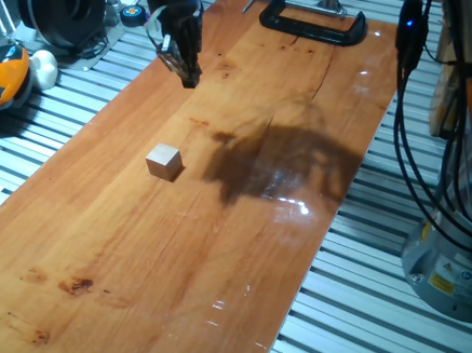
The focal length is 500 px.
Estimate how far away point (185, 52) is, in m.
0.792
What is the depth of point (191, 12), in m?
0.750
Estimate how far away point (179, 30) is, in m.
0.771
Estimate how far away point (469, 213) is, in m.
0.670
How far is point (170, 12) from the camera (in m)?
0.734
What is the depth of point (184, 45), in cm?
78.4
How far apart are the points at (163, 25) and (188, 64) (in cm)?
8.0
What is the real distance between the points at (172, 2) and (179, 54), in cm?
9.2
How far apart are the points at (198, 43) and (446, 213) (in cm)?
47.6
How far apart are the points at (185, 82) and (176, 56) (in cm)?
7.2
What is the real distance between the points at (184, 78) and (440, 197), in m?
0.445
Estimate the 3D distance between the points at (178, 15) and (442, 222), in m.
0.488
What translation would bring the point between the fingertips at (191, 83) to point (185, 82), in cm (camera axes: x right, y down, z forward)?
-0.9, 0.2, -1.9
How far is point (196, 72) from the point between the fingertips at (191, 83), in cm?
2.1
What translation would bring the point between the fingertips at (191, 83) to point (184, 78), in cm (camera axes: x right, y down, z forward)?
-0.9, -0.4, -2.7
